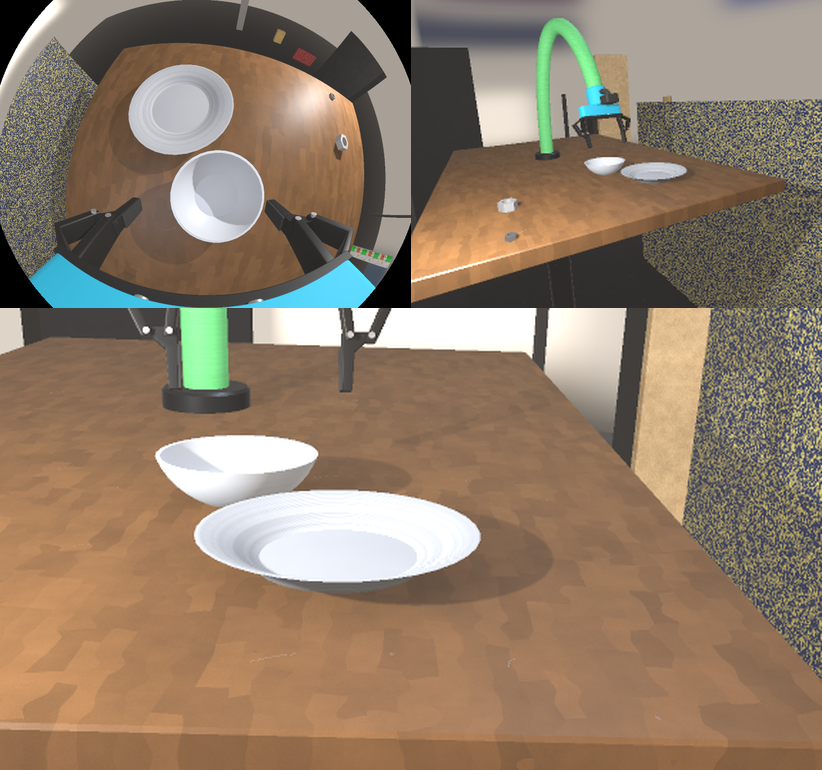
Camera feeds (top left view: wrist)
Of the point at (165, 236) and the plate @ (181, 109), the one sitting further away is the plate @ (181, 109).
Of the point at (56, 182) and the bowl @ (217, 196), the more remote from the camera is the point at (56, 182).
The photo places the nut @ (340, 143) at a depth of 18.4 centimeters.
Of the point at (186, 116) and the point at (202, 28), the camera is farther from the point at (202, 28).
